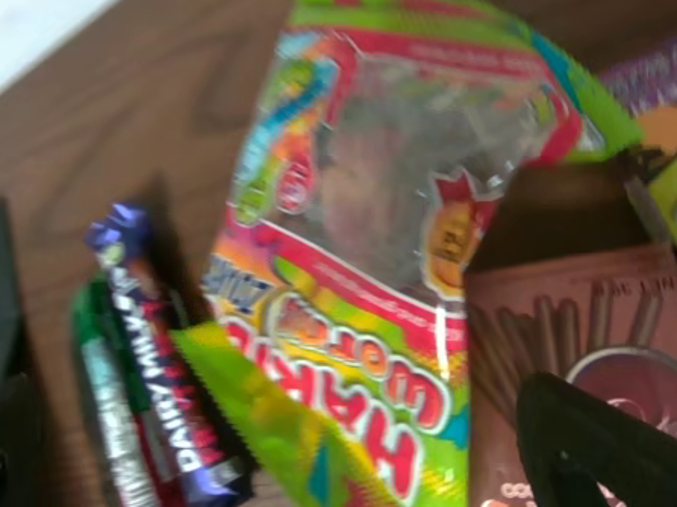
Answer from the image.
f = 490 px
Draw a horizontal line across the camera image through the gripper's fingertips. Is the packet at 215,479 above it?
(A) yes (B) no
B
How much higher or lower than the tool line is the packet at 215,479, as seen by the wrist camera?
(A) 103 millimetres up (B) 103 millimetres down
B
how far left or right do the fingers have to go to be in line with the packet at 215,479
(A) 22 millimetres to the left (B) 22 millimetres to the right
A
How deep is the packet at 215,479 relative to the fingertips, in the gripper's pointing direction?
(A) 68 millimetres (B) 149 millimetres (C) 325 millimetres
A
